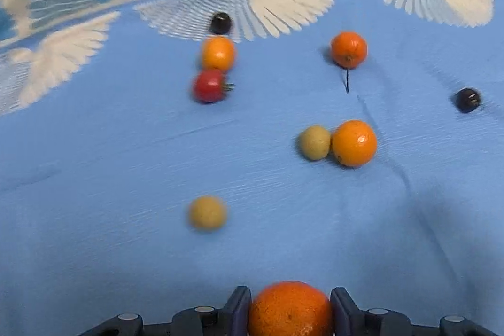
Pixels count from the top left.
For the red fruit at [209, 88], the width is 0.03 metres.
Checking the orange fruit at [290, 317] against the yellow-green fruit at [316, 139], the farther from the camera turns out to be the yellow-green fruit.
